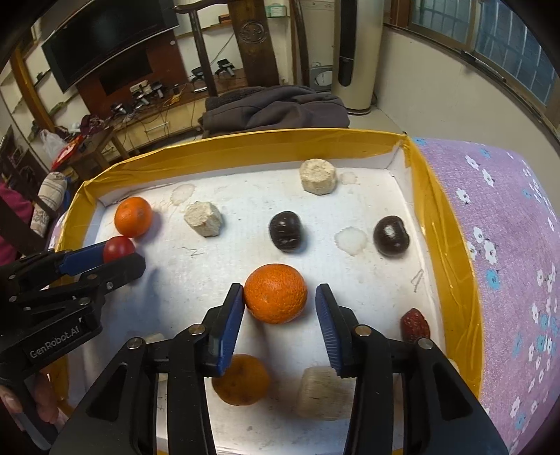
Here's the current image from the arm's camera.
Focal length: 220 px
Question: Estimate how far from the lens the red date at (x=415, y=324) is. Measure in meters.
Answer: 0.104 m

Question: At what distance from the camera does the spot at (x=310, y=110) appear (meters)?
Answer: 0.580 m

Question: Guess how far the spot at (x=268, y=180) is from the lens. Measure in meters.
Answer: 0.173 m

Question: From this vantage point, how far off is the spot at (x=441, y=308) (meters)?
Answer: 0.110 m

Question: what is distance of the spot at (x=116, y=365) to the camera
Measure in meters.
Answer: 0.047 m

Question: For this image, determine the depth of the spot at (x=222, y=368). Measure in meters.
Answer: 0.063 m

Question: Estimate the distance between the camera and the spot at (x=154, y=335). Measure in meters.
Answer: 0.120 m

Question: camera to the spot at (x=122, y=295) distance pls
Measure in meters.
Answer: 0.136 m

